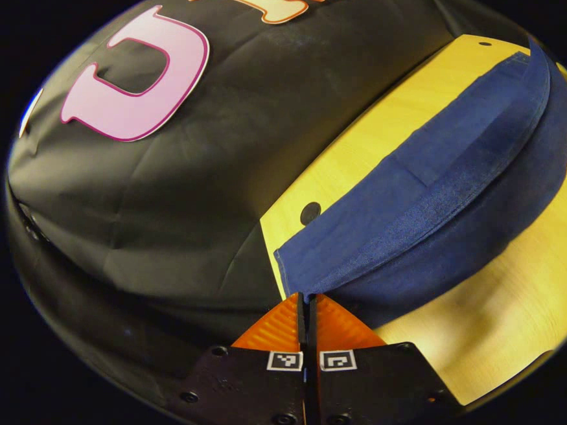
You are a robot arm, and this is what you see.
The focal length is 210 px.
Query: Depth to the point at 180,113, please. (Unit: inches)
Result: approx. 13 in
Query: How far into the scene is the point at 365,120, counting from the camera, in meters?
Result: approx. 0.44 m
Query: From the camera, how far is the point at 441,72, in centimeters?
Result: approx. 29 cm
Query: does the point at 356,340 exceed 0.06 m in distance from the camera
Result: yes
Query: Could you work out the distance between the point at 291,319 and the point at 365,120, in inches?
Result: approx. 20 in
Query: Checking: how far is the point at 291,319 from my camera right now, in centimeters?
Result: approx. 10 cm
